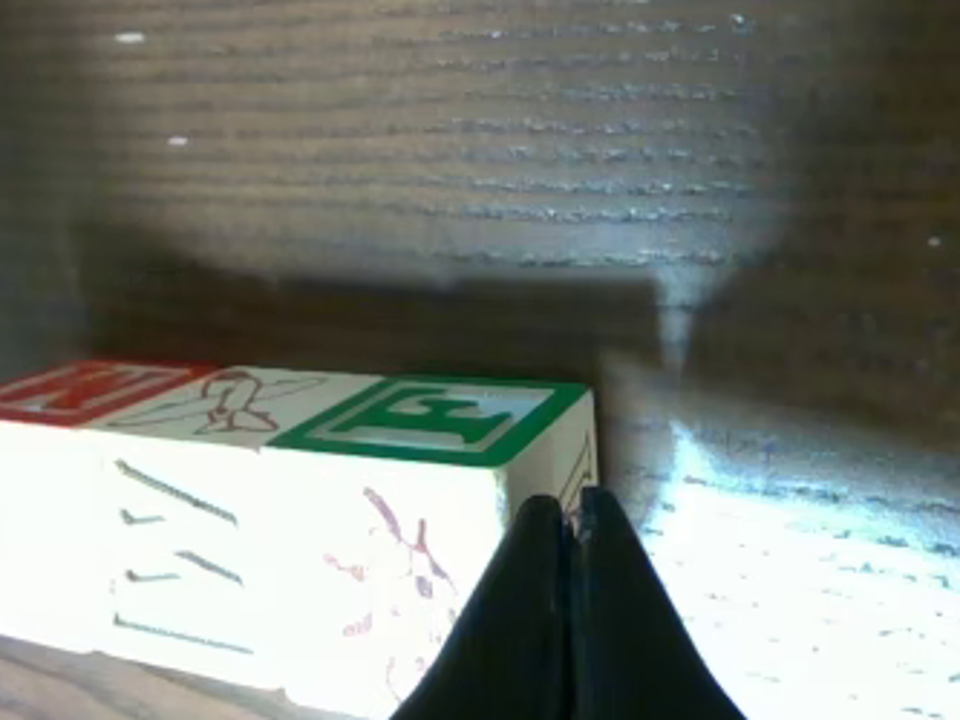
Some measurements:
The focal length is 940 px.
**Question:** Tell me the along-axis distance from the gripper's tips to the block at [229, 522].
[1] 1.9 cm
[2] 4.1 cm
[3] 0.9 cm
**Answer:** [3]

**Question:** How far do the fingertips need to slide left or right to match up with the block at [229, 522]?
[1] 3.5 cm right
[2] 3.5 cm left
**Answer:** [2]

